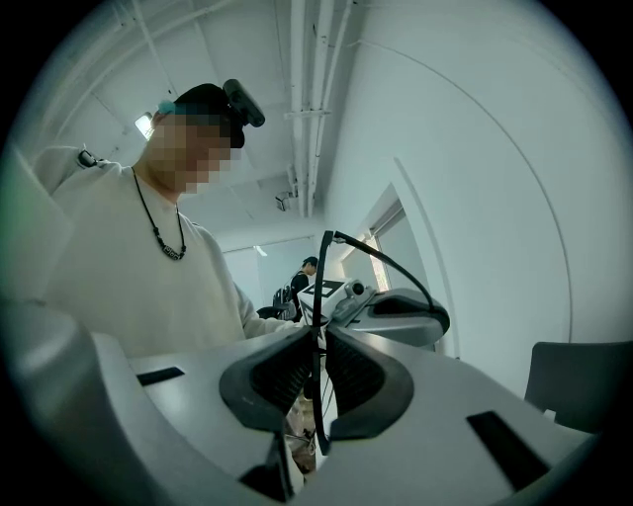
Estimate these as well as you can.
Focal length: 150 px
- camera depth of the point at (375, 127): 81.5 cm
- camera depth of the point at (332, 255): 263.1 cm
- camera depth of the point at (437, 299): 57.0 cm
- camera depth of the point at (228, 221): 264.3 cm
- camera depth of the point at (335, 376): 8.5 cm
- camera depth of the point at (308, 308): 21.6 cm
